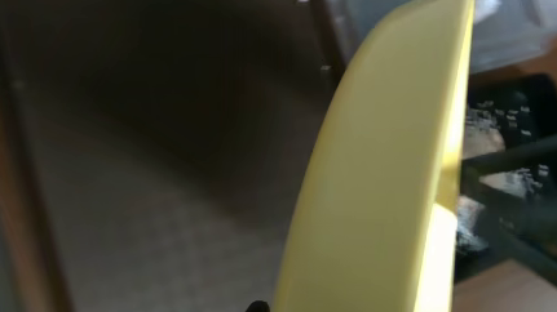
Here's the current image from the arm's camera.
Is the plate located at x=381, y=204 at a shallower depth than the spot at x=114, y=123? True or false? -> True
